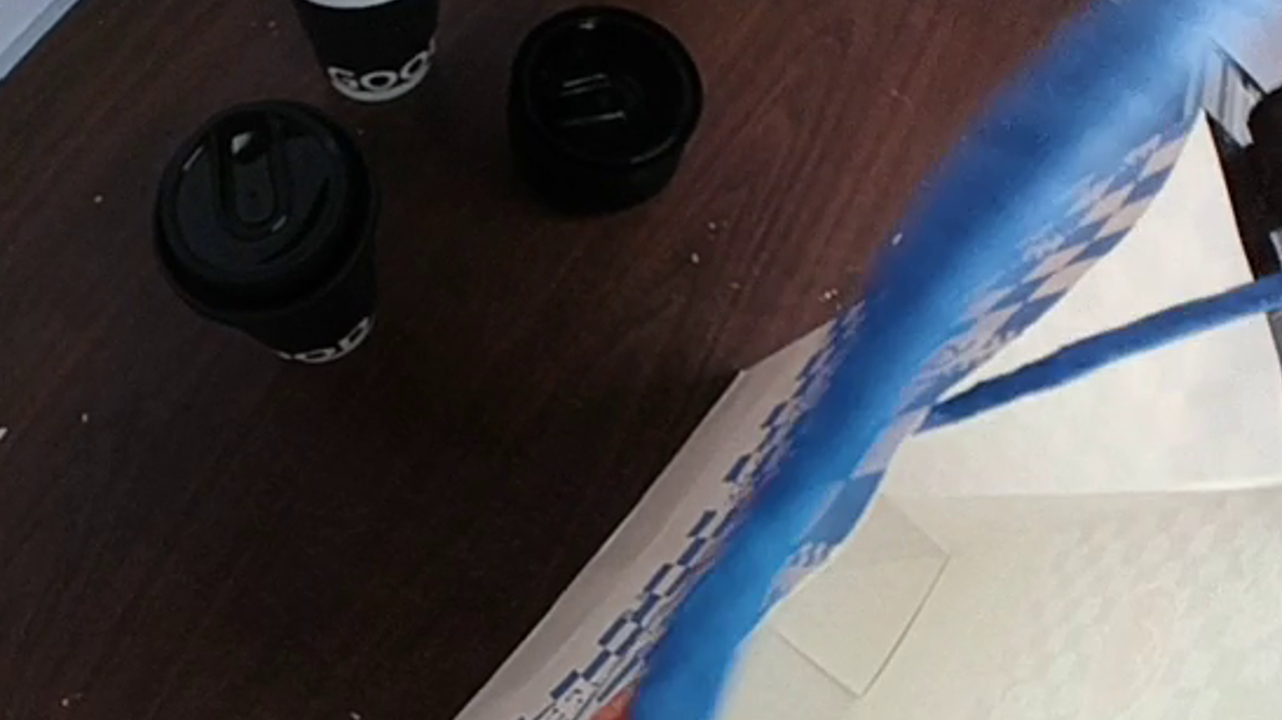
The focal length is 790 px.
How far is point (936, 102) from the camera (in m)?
0.459
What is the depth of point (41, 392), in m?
0.345
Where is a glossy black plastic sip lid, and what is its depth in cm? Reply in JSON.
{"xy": [603, 102], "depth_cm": 36.2}
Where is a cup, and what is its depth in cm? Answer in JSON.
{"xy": [266, 214], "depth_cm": 25.9}
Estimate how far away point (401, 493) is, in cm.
35.8
